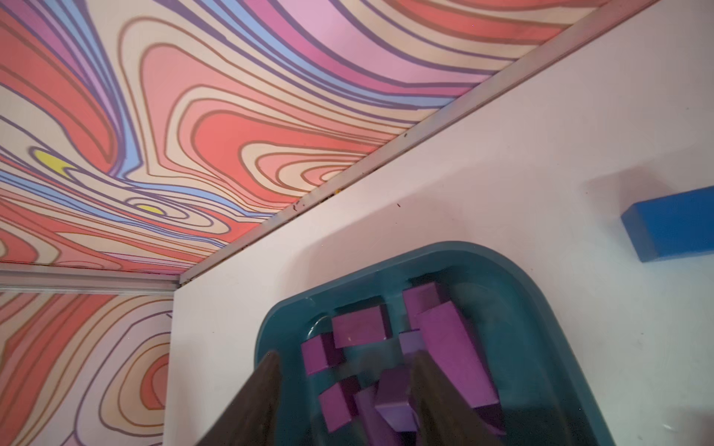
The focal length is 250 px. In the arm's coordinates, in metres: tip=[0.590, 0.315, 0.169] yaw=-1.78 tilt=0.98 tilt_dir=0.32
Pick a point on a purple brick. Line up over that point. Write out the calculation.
Purple brick: pixel (444, 330)
Where the gripper would land: (436, 343)
Gap right in the picture ≈ 0.007 m
Gap up in the picture ≈ 0.008 m
Picture right, in the arm's axes = (cos(yaw), sin(yaw)) = (cos(-1.78), sin(-1.78)) = (-0.208, -0.978)
Picture up, in the arm's axes = (-sin(yaw), cos(yaw)) = (0.978, -0.208)
Move = gap right × picture right + gap up × picture up = 0.007 × (-0.208, -0.978) + 0.008 × (0.978, -0.208) = (0.006, -0.009) m
Target = tip + move = (0.590, 0.315) + (0.006, -0.009) = (0.596, 0.306) m
Length of the move = √(0.006² + (-0.009)²) = 0.011 m
Lined up already (within 0.02 m)? 0.011 < 0.02, so yes
